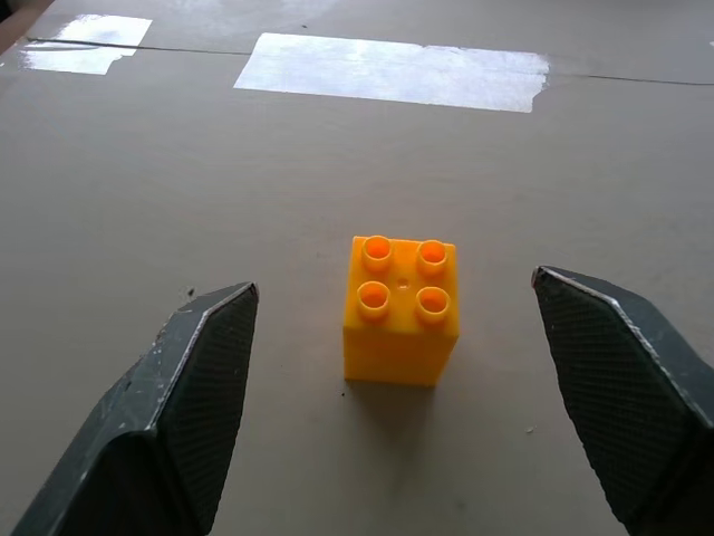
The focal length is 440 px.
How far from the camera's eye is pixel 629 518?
66mm

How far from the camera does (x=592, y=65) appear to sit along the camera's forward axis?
274mm

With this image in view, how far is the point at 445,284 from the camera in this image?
0.125 meters

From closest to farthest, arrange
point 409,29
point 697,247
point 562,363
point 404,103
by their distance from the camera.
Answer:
point 562,363, point 697,247, point 404,103, point 409,29

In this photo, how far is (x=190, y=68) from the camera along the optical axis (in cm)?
26.0

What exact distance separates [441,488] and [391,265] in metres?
0.067

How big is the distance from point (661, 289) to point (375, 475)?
5.15 inches

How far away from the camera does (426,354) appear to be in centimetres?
12.7

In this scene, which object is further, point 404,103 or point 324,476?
point 404,103

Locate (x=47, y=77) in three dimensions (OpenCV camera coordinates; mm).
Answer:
(-180, -112, 252)

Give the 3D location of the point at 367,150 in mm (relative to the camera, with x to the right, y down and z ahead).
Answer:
(5, -60, 220)

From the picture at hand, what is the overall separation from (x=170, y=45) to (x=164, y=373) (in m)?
0.277

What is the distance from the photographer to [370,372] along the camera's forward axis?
0.466 ft

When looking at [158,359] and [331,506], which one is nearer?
[158,359]

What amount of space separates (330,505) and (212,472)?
0.066 metres

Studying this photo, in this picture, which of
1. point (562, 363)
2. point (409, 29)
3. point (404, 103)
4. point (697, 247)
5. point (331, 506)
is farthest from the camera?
point (409, 29)

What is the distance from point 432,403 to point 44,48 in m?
0.310

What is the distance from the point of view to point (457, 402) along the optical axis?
0.143 m

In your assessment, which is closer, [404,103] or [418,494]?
[418,494]

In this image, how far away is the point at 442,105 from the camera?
9.57 inches

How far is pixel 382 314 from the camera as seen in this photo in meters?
0.118

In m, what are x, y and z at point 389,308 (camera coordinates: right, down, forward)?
(0.009, 0.011, 0.121)

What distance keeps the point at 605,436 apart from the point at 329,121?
201 mm
